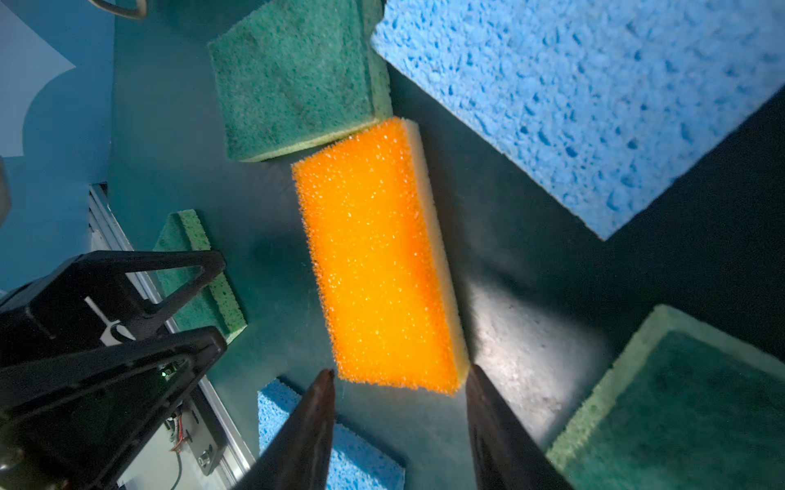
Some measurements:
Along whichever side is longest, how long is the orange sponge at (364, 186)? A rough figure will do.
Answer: 11 cm
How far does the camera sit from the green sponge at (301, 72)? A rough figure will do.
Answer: 14 cm
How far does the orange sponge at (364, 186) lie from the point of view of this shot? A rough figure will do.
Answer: 12 cm
